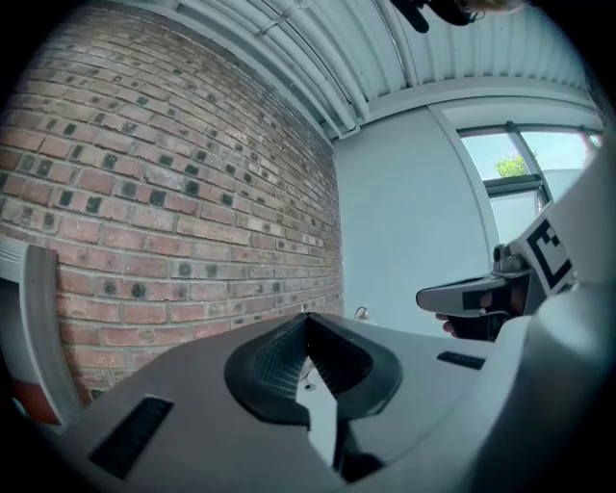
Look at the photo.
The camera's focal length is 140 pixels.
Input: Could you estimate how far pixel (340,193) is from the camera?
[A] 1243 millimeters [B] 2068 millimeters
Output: [A] 1243 millimeters
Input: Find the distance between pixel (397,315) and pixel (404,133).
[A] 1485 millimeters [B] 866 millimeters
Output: [A] 1485 millimeters
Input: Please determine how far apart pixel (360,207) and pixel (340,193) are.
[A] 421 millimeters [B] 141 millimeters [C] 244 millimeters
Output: [C] 244 millimeters
